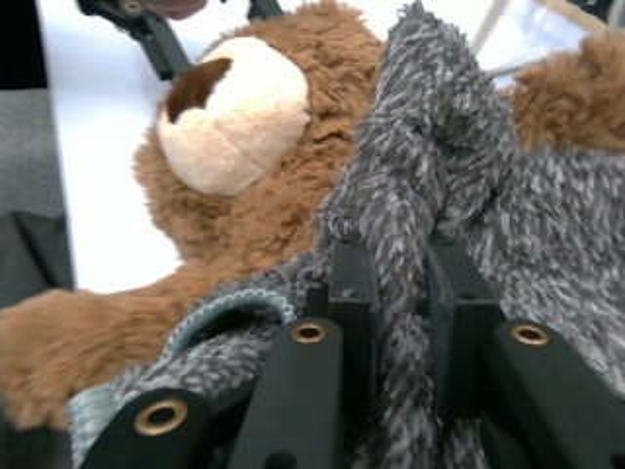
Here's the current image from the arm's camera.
Question: If you stretched a string from the spot at pixel (x=104, y=81) straight to the spot at pixel (x=63, y=112), how long would it be?
A. 1.8 in
B. 1.3 in
Answer: A

Question: Compare the depth of the spot at pixel (x=4, y=256) and the spot at pixel (x=16, y=116). Which is farther?
A. the spot at pixel (x=4, y=256)
B. the spot at pixel (x=16, y=116)
Answer: B

Question: Tell me the distance between the camera and the spot at pixel (x=182, y=96).
A. 7.1 in
B. 4.0 in
Answer: A

Question: Depth reading at the spot at pixel (x=104, y=81)?
A. 91.9 in
B. 25.9 in
C. 48.8 in
D. 13.7 in
Answer: D

Question: Is the spot at pixel (x=63, y=112) nearer to the point the photo was taken from than the spot at pixel (x=256, y=425)?
A. No
B. Yes
Answer: A

